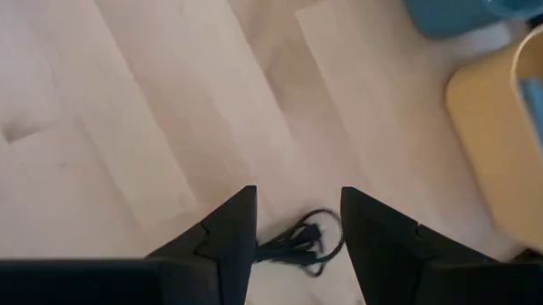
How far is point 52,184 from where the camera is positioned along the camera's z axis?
0.696 feet

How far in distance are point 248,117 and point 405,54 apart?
162mm

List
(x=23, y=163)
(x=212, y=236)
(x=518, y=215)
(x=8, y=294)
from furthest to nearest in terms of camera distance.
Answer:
(x=518, y=215), (x=23, y=163), (x=212, y=236), (x=8, y=294)

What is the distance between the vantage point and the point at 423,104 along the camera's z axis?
0.281m

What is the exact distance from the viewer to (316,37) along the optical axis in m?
0.257

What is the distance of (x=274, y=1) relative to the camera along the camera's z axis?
249 millimetres

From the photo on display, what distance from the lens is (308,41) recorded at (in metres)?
0.255

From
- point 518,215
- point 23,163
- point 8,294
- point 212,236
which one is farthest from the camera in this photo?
point 518,215

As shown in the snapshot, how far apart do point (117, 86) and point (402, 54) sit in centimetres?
24.9

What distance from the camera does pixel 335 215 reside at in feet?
0.854

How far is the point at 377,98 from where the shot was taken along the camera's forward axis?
27.0 centimetres

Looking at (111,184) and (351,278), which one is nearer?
(111,184)

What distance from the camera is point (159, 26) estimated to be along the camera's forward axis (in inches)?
8.99

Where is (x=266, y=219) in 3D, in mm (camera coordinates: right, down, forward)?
(-4, 55, 247)

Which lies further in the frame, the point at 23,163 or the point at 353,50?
the point at 353,50

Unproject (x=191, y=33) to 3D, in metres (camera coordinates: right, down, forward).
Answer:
(-0.063, -0.094, 0.234)

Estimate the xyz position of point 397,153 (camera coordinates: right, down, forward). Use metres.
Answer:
(0.117, 0.001, 0.274)

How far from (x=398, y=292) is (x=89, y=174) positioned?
22.1 cm

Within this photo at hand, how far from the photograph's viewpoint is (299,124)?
25.3 centimetres

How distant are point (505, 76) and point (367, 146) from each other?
0.112 metres

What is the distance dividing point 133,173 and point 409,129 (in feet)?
0.800

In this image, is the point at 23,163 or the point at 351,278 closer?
the point at 23,163

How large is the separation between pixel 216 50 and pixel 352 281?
0.755 ft
